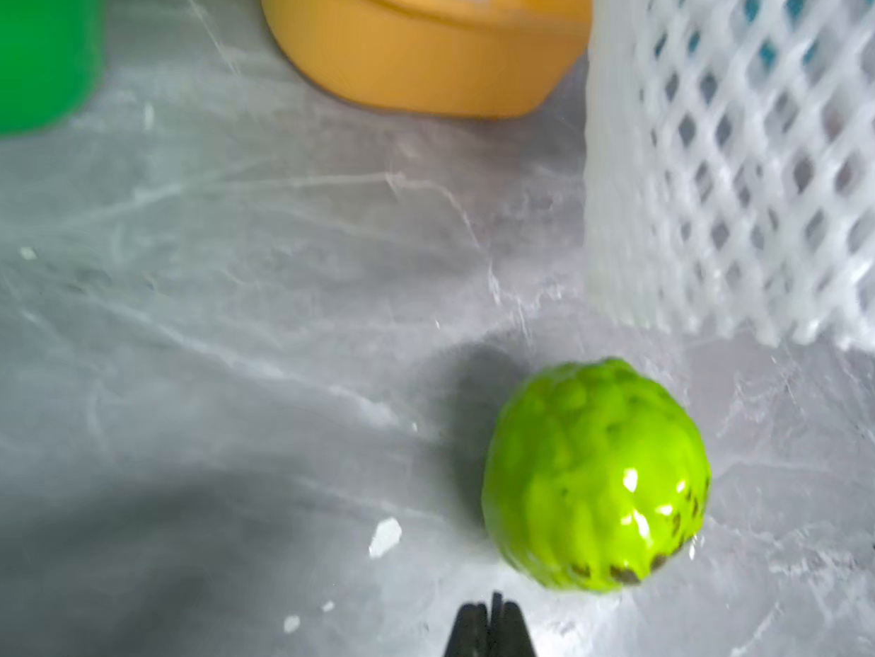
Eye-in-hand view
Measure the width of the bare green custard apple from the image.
about 70 mm
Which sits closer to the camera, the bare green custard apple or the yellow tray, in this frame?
the bare green custard apple
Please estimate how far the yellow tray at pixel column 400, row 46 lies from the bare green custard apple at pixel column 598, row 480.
about 159 mm
